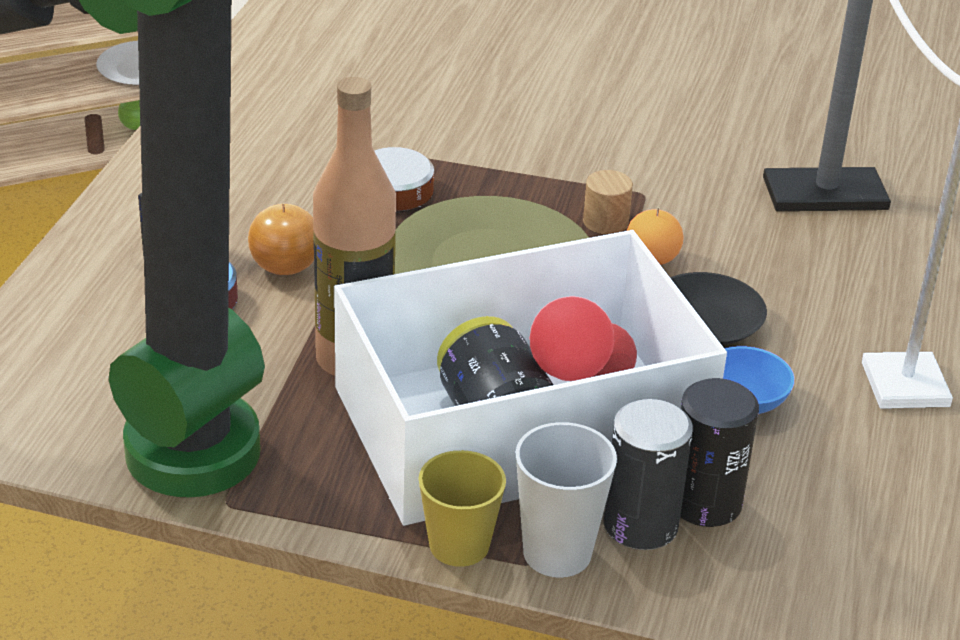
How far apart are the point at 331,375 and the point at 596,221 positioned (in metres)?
0.371

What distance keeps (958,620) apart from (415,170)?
2.544 ft

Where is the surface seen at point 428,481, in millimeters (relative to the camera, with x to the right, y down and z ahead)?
(-44, 137, 1551)

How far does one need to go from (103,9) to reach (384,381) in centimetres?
38.7

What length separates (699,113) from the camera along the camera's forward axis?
7.151 ft

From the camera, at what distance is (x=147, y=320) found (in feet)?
5.054

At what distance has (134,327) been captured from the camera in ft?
5.926

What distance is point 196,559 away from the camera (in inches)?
110.36

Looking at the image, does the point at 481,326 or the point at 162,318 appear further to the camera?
the point at 481,326

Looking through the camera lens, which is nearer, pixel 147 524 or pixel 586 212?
pixel 147 524

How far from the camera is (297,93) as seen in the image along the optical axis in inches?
85.83

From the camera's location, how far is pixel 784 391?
1739 millimetres

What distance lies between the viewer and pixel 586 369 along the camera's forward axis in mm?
1629

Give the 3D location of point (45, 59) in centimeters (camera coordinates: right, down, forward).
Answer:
(-88.1, -52.8, 370.4)

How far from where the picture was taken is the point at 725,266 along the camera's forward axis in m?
1.929

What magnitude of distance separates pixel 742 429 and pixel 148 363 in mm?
504

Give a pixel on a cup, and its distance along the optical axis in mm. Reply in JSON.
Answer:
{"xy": [560, 510], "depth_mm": 1492}

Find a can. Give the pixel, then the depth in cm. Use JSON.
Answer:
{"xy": [648, 474], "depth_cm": 152.6}

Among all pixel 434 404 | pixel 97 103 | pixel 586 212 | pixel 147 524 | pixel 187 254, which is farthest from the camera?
pixel 97 103
